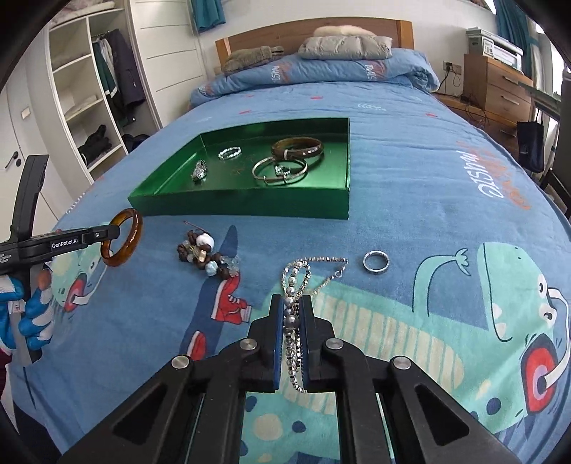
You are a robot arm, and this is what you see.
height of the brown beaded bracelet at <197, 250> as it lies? It stands 18 mm high.
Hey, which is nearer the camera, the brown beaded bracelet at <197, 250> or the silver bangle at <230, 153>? The brown beaded bracelet is nearer.
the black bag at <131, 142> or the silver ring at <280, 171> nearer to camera I'd say the silver ring.
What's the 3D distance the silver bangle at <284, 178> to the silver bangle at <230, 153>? ~159 mm
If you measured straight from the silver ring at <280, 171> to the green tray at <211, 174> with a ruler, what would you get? Looks like 115 mm.
